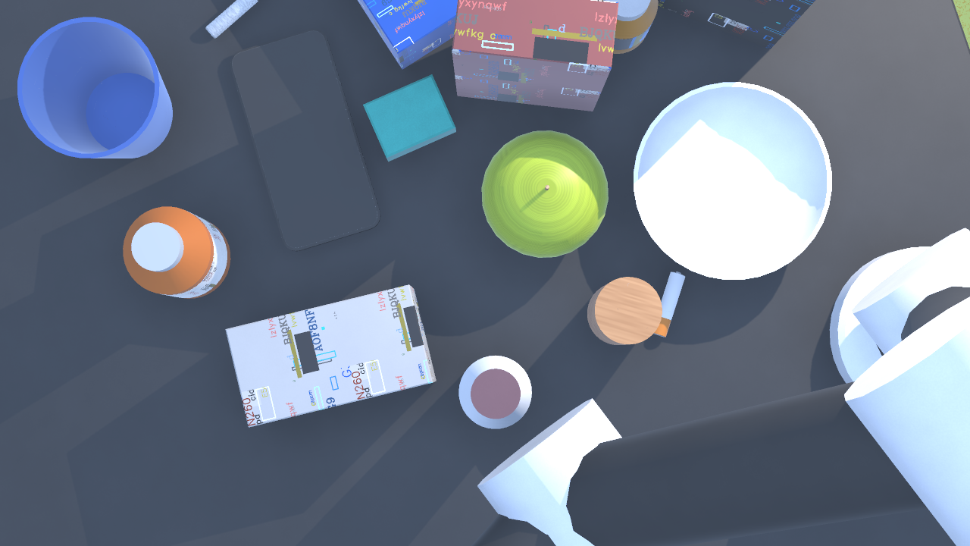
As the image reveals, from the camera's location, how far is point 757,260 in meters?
1.124

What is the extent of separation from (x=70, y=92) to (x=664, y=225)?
0.408 m

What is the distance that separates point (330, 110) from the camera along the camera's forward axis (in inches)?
45.11

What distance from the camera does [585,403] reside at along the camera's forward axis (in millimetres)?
1030

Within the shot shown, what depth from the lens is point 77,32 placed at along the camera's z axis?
1058 millimetres

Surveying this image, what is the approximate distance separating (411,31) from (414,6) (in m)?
0.017

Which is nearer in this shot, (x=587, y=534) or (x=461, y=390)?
(x=587, y=534)

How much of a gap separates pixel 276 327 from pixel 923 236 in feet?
1.461

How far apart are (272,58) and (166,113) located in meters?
0.088

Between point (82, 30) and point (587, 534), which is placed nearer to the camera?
point (587, 534)

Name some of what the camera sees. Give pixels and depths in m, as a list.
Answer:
- cup [94, 91]: 1.151 m
- box [534, 51]: 0.980 m

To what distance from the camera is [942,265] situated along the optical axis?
99.9 cm

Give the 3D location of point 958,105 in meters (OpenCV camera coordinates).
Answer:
(0.326, -0.115, 1.154)

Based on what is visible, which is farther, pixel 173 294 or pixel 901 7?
pixel 901 7

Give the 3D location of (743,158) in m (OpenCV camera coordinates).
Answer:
(0.177, -0.078, 1.148)

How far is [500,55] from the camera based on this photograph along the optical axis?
981mm

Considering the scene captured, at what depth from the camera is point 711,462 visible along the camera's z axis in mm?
877

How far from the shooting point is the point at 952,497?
74.5cm
